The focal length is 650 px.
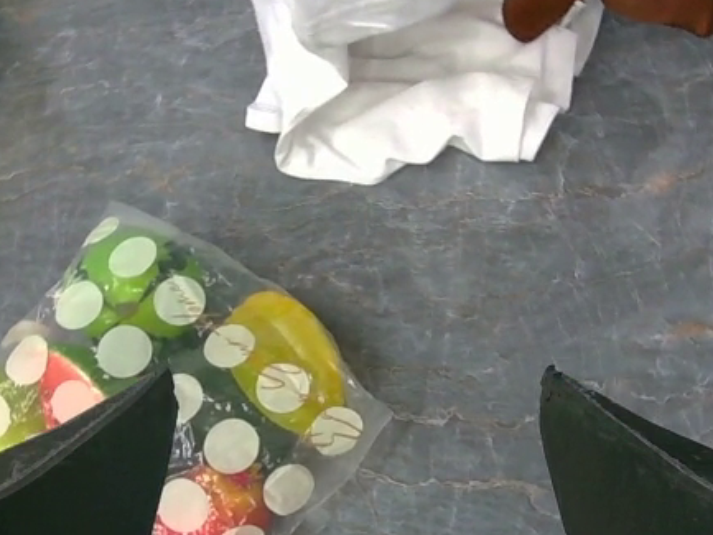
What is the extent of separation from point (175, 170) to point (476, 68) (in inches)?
9.54

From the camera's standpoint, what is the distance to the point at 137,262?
38.1cm

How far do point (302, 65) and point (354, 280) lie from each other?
0.150 m

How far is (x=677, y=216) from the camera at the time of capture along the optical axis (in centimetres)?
40.6

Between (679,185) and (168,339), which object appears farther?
(679,185)

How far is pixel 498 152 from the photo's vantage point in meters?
0.441

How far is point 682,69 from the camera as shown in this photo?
0.442 m

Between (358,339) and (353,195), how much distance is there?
0.353 feet

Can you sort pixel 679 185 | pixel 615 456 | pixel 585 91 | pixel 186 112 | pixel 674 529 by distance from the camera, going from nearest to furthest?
pixel 674 529, pixel 615 456, pixel 679 185, pixel 585 91, pixel 186 112

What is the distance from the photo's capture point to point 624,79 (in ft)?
1.473

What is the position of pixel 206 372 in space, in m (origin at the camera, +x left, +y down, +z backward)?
(0.084, 0.059, -0.360)

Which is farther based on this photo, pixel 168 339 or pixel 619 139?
pixel 619 139

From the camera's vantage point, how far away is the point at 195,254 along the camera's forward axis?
1.284 ft

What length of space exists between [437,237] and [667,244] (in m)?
0.146

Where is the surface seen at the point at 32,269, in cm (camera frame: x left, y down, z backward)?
(25.8, 0.2, -51.2)

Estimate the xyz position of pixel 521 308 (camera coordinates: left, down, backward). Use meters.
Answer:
(-0.105, 0.027, -0.409)

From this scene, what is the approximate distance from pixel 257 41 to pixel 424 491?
1.237 ft

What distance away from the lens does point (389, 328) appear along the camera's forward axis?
42.5 centimetres

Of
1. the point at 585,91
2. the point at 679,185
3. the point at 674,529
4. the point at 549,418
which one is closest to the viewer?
the point at 674,529

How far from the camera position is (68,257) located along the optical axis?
50.8cm

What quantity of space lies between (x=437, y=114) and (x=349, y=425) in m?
0.220

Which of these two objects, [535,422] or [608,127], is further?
[608,127]

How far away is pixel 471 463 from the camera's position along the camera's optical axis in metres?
0.383
